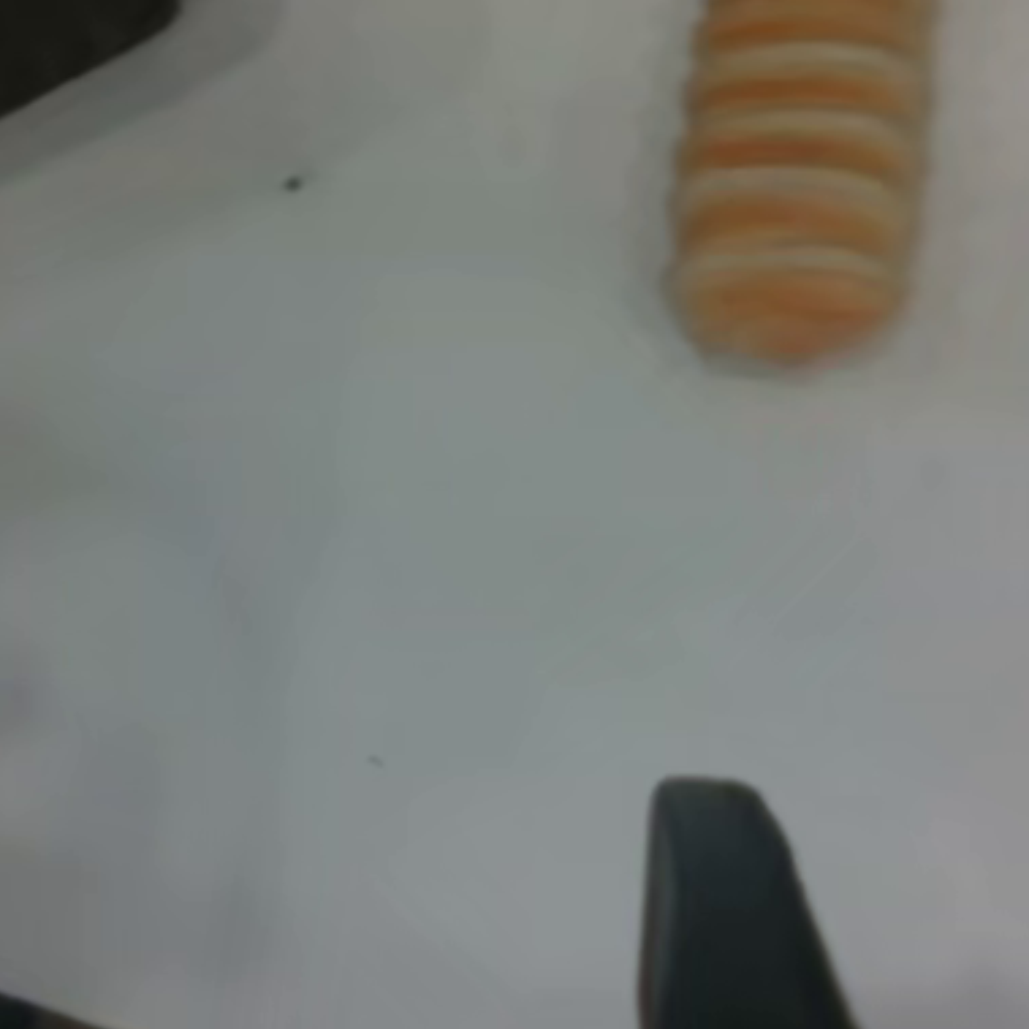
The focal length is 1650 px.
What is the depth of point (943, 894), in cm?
40.2
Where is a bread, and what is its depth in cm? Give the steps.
Position in the image: (802, 104)
Edge pixels: (684, 91), (927, 120)
Apparent span = √((927 − 684)² + (120 − 91)²) = 245 px
Real span ≈ 6.3 cm
Distance = focal length × real span ÷ apparent span = 1650 × 6.3 ÷ 245 = 42.4 cm
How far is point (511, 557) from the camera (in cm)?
44.8
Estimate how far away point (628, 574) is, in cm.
44.1
